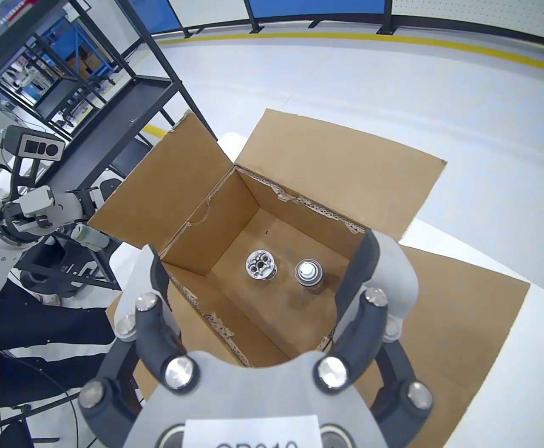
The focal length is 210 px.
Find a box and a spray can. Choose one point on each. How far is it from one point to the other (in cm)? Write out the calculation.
Box: at (340, 170), depth ~ 29.6 cm
Spray can: at (309, 273), depth ~ 30.4 cm
Difference in the image plane ~ 15.8 cm
Depth difference = 30.4 - 29.6 = 0.8 cm
Straight-line distance = sqrt(difference in the image plane**2 + depth difference**2) = sqrt(15.8**2 + 0.8**2) = 15.8 cm
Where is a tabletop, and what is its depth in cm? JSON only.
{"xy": [446, 237], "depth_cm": 36.5}
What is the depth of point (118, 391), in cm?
6.2
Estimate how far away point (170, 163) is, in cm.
33.2
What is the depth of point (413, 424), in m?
0.054
